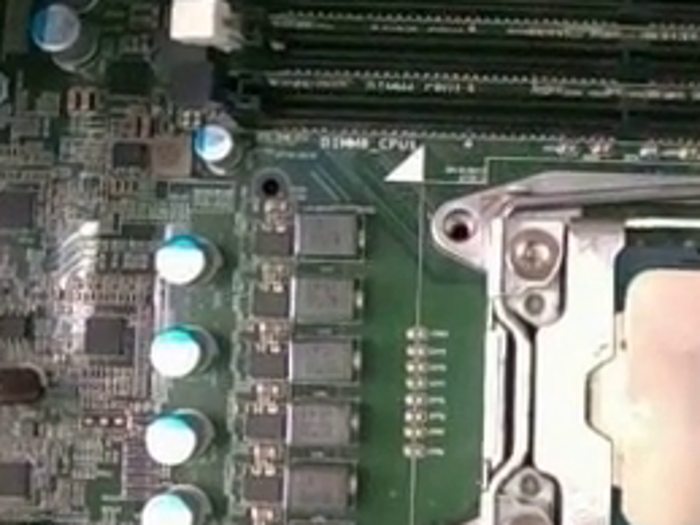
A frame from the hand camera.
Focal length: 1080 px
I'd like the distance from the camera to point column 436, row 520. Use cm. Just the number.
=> 17.9
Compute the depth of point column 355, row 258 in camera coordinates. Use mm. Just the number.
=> 183
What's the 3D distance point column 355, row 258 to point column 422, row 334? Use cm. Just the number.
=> 1.7
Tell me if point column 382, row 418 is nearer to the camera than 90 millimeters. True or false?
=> False.
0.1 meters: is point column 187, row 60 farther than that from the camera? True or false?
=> True.
